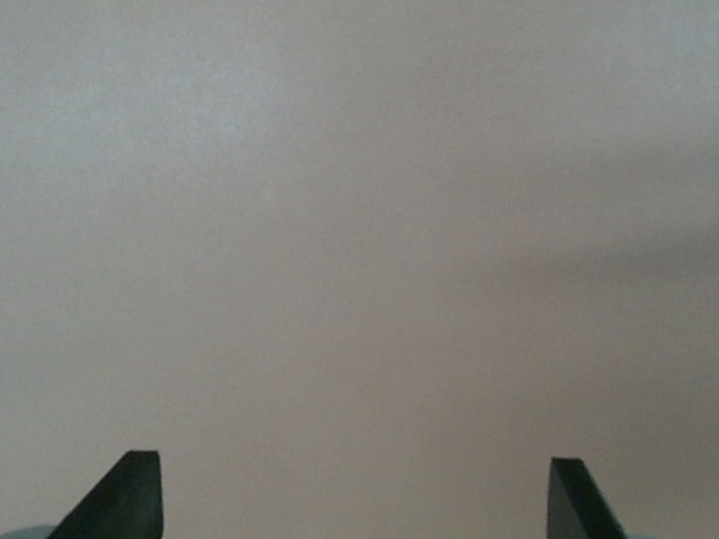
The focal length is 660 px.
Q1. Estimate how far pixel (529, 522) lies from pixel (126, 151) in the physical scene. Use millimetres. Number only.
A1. 520

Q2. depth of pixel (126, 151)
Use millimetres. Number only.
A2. 593

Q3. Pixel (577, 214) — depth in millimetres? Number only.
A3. 584

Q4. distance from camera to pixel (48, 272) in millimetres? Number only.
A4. 619

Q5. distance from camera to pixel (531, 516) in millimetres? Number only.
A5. 645

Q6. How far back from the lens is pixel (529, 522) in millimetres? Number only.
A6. 646

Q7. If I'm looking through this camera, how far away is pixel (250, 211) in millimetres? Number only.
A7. 598

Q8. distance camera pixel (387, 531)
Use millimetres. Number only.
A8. 655

